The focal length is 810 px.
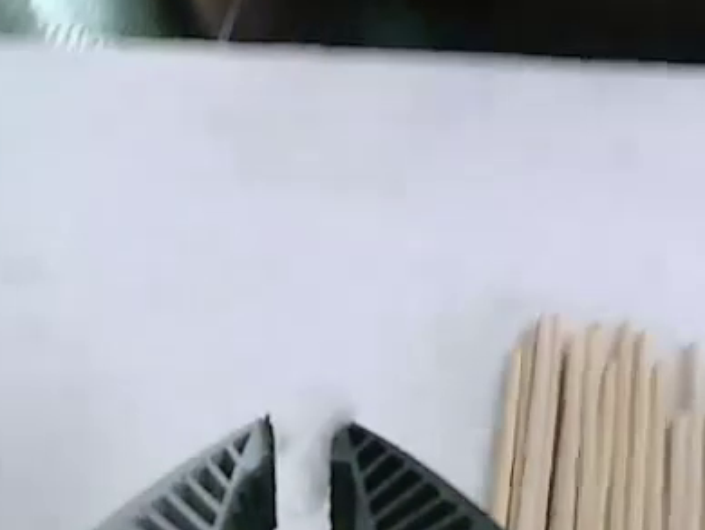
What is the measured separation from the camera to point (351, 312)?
32.0cm

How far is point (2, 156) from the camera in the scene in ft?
1.243

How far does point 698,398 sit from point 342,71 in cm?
21.6

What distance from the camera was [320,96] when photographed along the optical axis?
388 millimetres

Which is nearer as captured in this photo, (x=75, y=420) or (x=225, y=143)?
(x=75, y=420)

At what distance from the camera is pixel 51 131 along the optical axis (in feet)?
1.268

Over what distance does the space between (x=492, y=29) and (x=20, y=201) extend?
1.652 feet

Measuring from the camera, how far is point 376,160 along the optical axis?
0.363 m

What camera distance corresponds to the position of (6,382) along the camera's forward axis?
0.310 m

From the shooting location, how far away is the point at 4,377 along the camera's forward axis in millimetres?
312

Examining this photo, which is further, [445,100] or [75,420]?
[445,100]

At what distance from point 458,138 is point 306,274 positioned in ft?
0.315

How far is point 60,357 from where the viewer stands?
1.035 feet

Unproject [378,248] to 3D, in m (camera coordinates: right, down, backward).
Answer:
(0.011, -0.007, -0.336)

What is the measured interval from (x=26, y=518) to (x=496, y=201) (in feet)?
0.717

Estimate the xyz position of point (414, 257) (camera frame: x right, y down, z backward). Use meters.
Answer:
(0.025, -0.003, -0.332)

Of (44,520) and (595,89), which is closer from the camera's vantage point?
(44,520)

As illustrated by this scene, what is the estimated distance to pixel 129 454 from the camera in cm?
29.0

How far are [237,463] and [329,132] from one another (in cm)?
27.4

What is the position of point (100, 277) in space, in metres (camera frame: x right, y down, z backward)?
(-0.105, 0.005, -0.337)

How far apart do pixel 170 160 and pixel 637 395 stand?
0.221 meters
